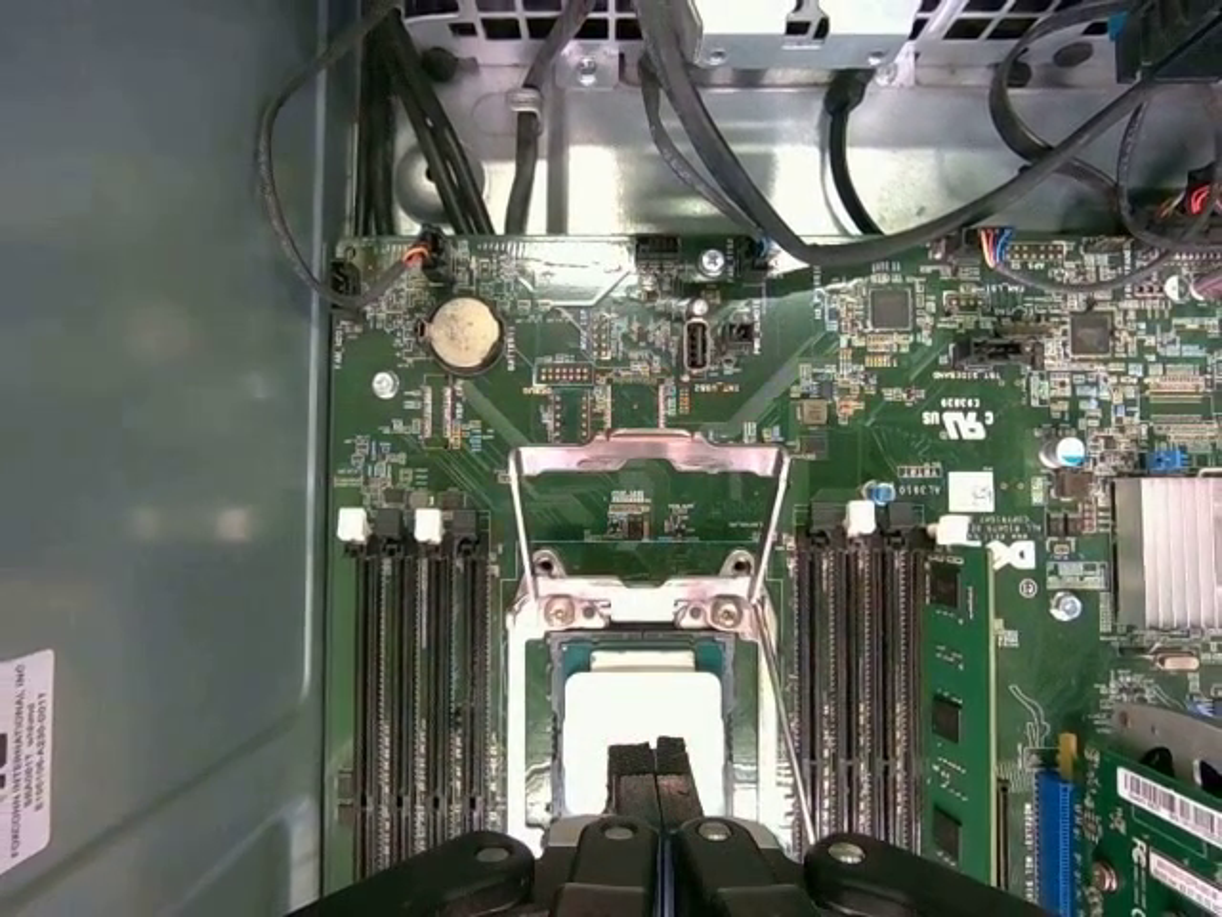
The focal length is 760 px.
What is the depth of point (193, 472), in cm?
15.4
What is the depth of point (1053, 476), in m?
0.216
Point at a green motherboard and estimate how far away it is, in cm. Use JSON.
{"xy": [961, 419], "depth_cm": 21.7}
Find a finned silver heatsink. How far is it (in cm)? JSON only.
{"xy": [1169, 516], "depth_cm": 20.5}
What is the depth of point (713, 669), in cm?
20.8
